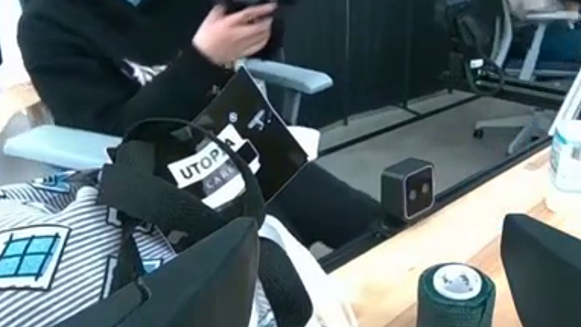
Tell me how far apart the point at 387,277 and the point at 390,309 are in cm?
3.8

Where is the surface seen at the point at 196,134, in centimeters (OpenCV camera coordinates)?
(-3.5, -1.1, 19.4)

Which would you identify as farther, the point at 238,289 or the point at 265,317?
the point at 265,317

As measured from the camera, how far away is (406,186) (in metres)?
0.430

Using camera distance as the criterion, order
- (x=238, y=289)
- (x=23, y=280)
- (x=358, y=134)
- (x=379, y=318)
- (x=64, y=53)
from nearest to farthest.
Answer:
(x=238, y=289)
(x=23, y=280)
(x=379, y=318)
(x=64, y=53)
(x=358, y=134)

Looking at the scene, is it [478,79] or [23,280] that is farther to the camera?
[478,79]

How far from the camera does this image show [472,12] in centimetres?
82.8

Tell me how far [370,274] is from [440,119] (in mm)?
2951

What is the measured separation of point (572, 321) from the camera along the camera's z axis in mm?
76

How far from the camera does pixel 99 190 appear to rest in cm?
16.2

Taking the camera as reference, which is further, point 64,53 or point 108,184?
point 64,53

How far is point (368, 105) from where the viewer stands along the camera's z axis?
3.278 meters

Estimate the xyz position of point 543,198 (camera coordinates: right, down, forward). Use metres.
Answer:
(0.260, 0.036, 0.480)

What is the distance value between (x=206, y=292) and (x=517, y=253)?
61 millimetres

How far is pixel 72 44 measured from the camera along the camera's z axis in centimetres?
70.9

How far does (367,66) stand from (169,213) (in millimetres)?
3119

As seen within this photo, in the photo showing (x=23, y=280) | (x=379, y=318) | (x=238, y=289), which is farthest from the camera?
(x=379, y=318)

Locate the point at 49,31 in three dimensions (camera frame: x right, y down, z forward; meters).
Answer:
(-0.323, -0.179, 0.701)

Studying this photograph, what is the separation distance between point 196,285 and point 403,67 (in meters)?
3.427

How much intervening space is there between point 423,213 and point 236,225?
0.382 meters

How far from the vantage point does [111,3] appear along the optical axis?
2.413 feet

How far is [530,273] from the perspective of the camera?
0.089 meters

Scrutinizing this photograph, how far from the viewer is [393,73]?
330.4 cm
